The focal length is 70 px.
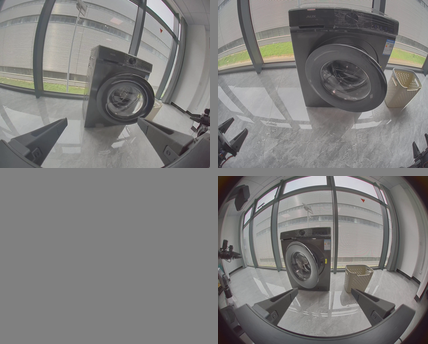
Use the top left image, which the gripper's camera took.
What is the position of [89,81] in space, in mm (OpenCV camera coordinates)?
(-136, -23, 625)

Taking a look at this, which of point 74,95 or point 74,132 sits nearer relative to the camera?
point 74,132

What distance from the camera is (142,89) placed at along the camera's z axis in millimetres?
551

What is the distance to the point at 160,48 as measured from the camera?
4.570 ft

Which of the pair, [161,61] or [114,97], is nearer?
[114,97]

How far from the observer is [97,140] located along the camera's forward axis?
0.635 metres

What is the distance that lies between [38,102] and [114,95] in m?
1.093

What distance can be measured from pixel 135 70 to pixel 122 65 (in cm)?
14.4

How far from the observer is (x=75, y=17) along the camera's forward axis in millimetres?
755

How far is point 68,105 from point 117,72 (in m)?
0.889

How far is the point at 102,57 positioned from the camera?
47.5cm

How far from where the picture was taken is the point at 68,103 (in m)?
1.041

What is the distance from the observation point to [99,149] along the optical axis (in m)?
0.544

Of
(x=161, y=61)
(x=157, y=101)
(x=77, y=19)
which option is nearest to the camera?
(x=77, y=19)

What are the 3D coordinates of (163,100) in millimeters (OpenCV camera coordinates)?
(1855, 510, 1964)

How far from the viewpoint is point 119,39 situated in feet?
3.587

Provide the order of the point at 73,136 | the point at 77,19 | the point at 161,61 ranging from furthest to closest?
the point at 161,61
the point at 77,19
the point at 73,136

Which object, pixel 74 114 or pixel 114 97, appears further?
pixel 74 114

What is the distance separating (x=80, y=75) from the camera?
1.132 metres

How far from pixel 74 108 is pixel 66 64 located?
670 millimetres

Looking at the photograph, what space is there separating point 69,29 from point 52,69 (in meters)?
0.650

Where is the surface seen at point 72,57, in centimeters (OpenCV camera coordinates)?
(-47.5, -40.3, 98.4)

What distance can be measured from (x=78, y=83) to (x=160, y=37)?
2018 millimetres
